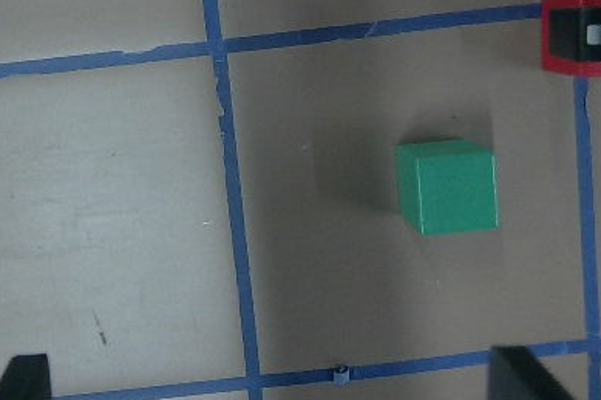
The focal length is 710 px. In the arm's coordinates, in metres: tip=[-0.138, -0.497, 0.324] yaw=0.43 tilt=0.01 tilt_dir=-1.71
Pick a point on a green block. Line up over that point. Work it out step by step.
Green block: pixel (448, 175)
Where the gripper would land: (230, 136)
Gap right in the picture ≈ 0.133 m
Gap up in the picture ≈ -0.018 m
Picture right, in the arm's axes = (cos(yaw), sin(yaw)) = (cos(0.43), sin(0.43)) = (0.909, 0.417)
Picture up, in the arm's axes = (-sin(yaw), cos(yaw)) = (-0.417, 0.909)
Move = gap right × picture right + gap up × picture up = 0.133 × (0.909, 0.417) + (-0.018) × (-0.417, 0.909) = (0.128, 0.039) m
Goal = tip + move = (-0.138, -0.497) + (0.128, 0.039) = (-0.010, -0.458) m
Distance to move = √(0.128² + 0.039²) = 0.134 m
Lined up before moving (within 0.02 m)? 0.134 ≥ 0.02, so no
